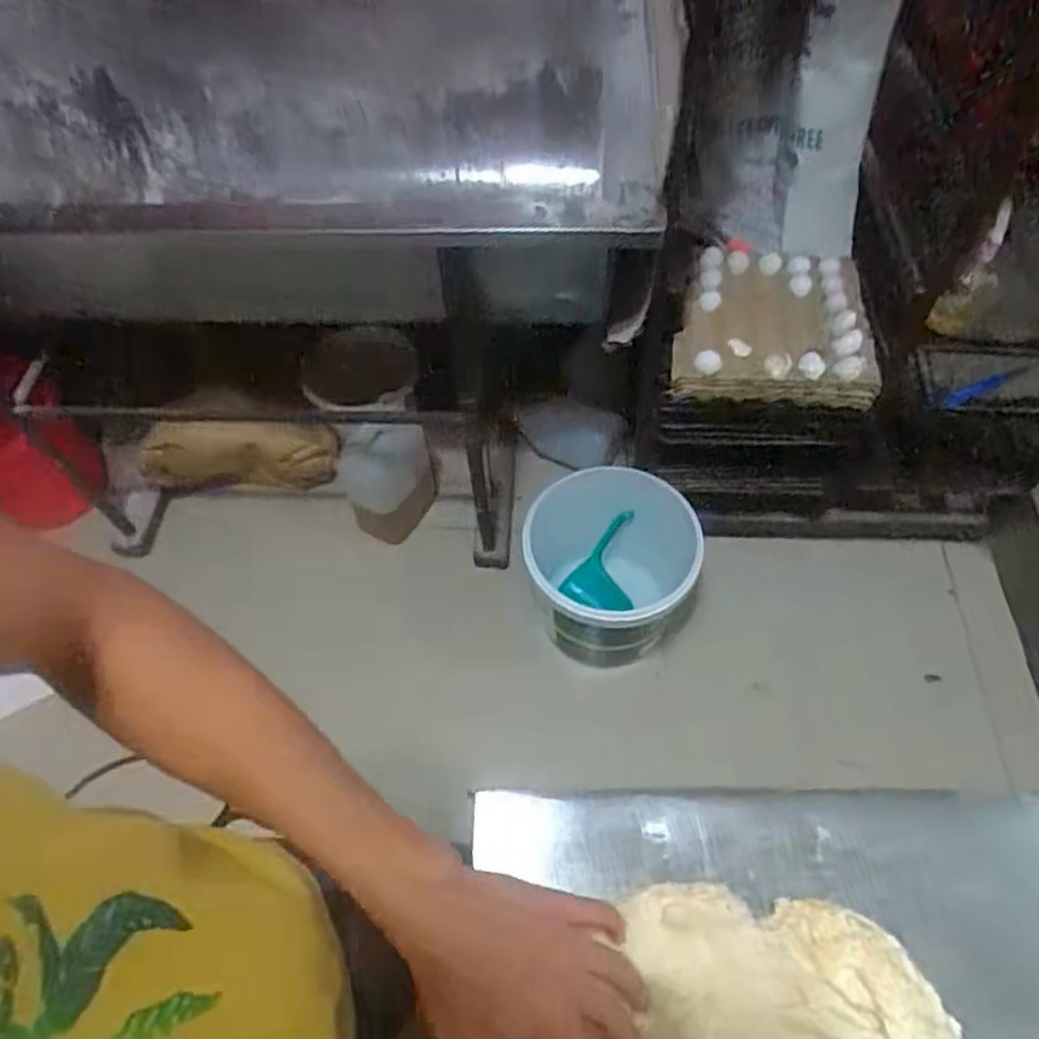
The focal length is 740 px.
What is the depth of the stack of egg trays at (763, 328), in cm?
117.5
